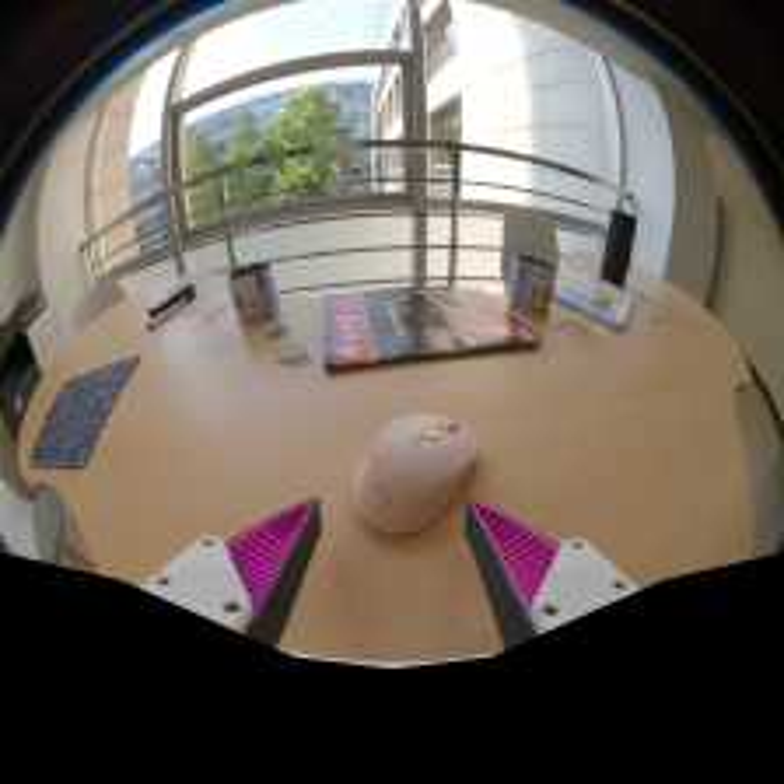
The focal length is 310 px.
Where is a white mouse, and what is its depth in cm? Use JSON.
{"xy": [418, 463], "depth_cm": 20.4}
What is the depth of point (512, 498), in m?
0.217
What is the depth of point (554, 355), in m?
0.362
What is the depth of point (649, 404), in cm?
28.5
